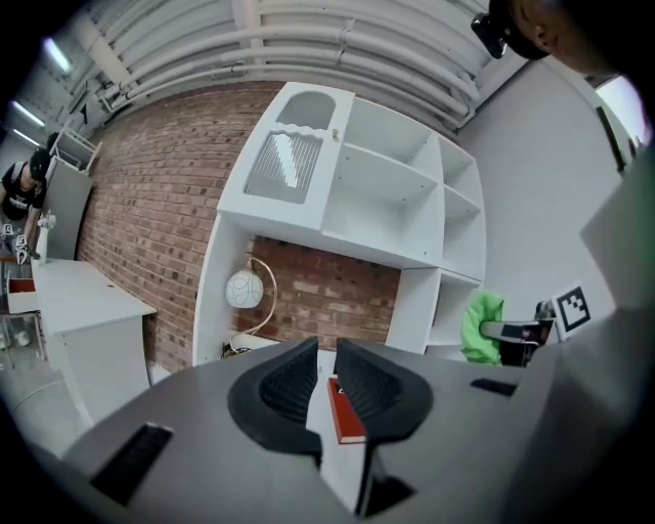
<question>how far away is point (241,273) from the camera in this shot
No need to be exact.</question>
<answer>49 cm</answer>
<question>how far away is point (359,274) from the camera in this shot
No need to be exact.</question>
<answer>73 cm</answer>
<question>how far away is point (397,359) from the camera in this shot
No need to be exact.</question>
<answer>7 cm</answer>
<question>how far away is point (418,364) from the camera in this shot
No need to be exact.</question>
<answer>6 cm</answer>
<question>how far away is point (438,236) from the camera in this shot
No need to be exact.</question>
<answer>46 cm</answer>
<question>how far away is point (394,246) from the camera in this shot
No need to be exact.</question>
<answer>70 cm</answer>
